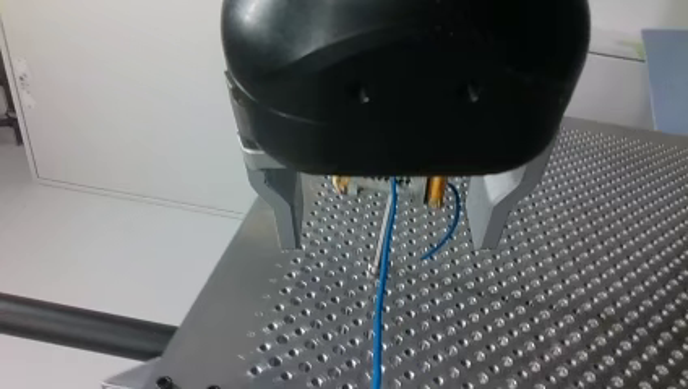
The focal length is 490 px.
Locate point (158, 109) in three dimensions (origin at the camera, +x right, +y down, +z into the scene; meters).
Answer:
(-0.565, -0.297, 1.461)

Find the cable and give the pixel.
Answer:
[380,308]

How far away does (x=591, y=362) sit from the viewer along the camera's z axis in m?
0.368

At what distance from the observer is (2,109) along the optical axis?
1762mm

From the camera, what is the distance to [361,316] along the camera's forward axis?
1.234 ft

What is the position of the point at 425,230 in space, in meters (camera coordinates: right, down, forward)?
(0.076, 0.021, 0.492)

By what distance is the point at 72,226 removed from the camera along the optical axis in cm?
151.7

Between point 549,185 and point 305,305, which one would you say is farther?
point 549,185

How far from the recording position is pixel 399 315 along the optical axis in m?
0.385

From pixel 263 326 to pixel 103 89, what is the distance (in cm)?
135.2

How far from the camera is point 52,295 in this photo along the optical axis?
50.58 inches

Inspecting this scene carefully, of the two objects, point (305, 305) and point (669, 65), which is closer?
point (305, 305)

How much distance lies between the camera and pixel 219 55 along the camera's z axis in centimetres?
134.5

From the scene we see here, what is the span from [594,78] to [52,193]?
1.661m

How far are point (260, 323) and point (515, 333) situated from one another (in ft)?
0.646

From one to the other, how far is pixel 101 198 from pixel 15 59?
0.478 metres

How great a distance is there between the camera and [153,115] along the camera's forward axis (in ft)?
4.836
